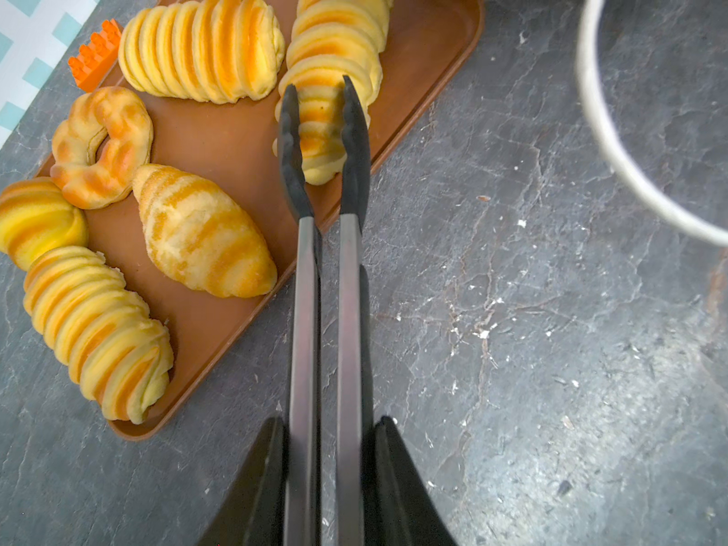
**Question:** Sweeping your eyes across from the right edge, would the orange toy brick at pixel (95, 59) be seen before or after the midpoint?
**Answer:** after

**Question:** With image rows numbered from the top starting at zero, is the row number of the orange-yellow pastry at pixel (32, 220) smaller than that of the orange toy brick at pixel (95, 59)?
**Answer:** no

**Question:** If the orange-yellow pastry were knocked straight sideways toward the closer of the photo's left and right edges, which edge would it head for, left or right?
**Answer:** left

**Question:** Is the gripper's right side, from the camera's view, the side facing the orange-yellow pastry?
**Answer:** no

